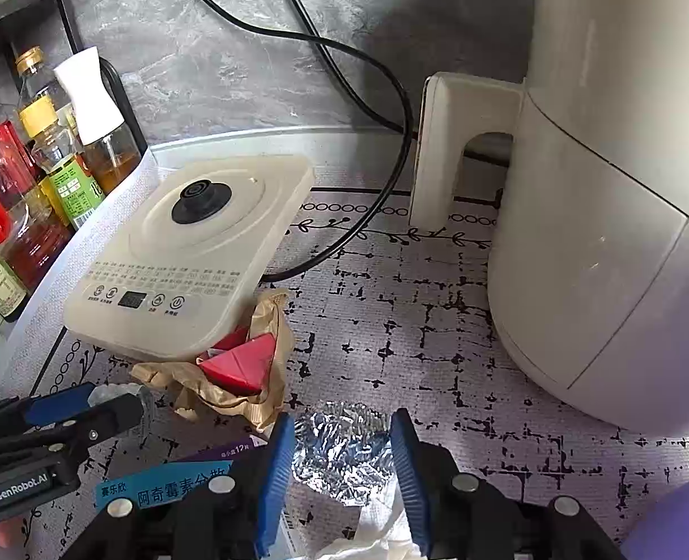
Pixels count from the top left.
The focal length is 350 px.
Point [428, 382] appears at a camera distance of 0.183 m.
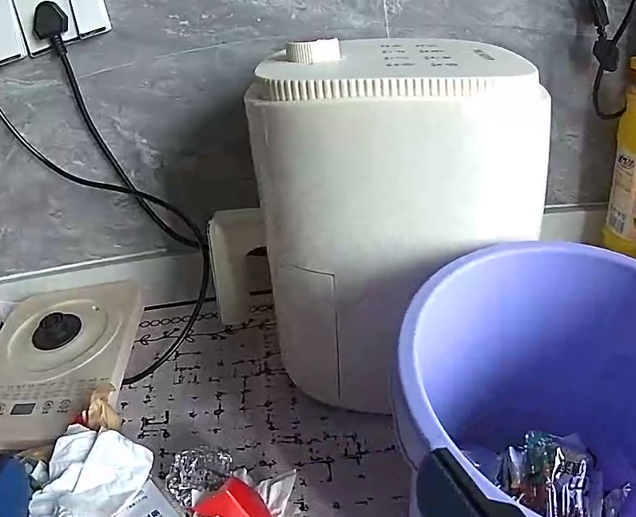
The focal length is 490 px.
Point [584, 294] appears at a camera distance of 0.268 m.
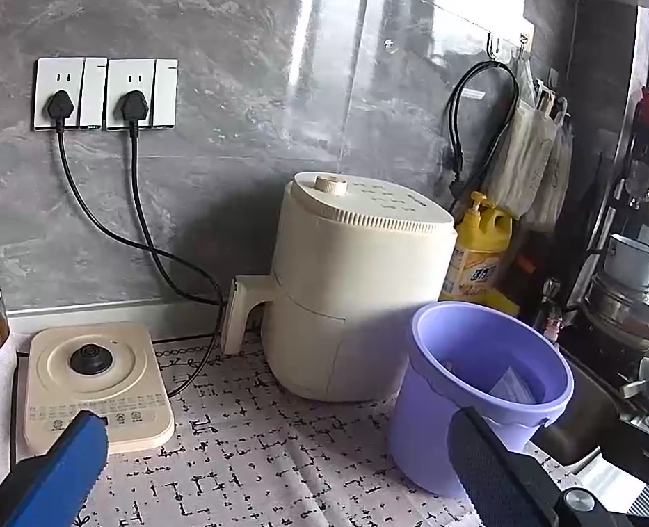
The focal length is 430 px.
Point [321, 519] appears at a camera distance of 0.371 m.
